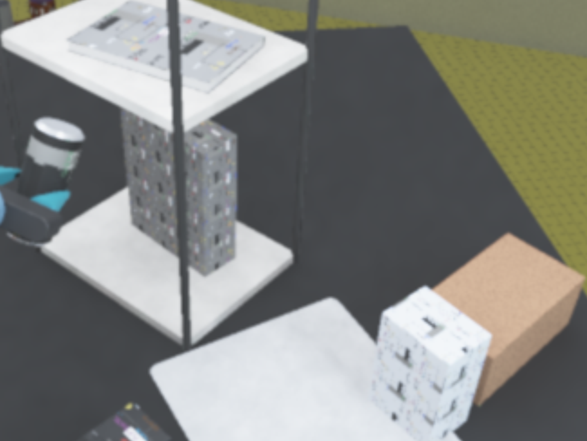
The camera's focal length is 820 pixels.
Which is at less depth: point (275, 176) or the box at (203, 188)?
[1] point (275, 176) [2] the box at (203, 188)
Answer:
2
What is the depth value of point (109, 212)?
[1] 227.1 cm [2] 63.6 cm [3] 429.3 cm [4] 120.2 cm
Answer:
4
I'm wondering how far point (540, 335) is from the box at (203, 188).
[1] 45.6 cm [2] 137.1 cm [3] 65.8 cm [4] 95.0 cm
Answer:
1
